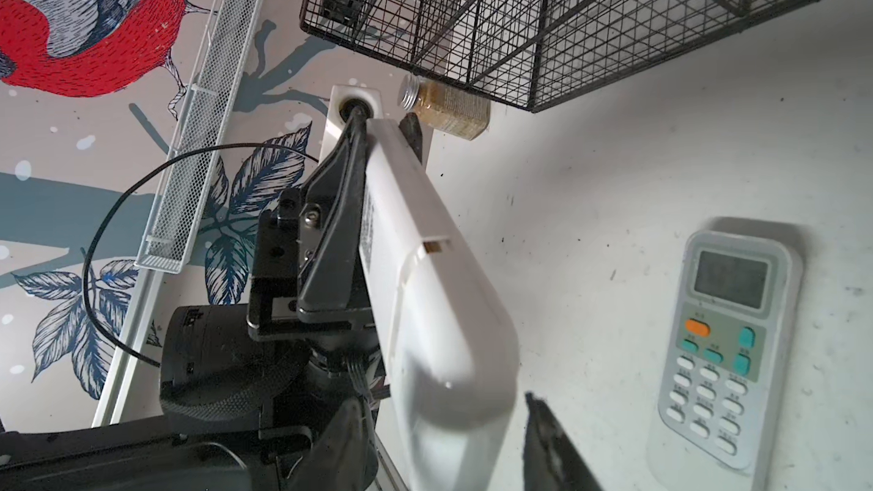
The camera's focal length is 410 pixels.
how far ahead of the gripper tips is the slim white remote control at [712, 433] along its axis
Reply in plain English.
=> Along the gripper's pointing direction, the slim white remote control at [712, 433] lies ahead of the fingertips by 7.0 cm.
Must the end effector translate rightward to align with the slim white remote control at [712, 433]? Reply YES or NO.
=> YES.
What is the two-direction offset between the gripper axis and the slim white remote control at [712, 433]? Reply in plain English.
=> In the gripper frame, pointing the fingers straight at the slim white remote control at [712, 433] calls for a shift of 13.9 cm to the right and 11.3 cm down.
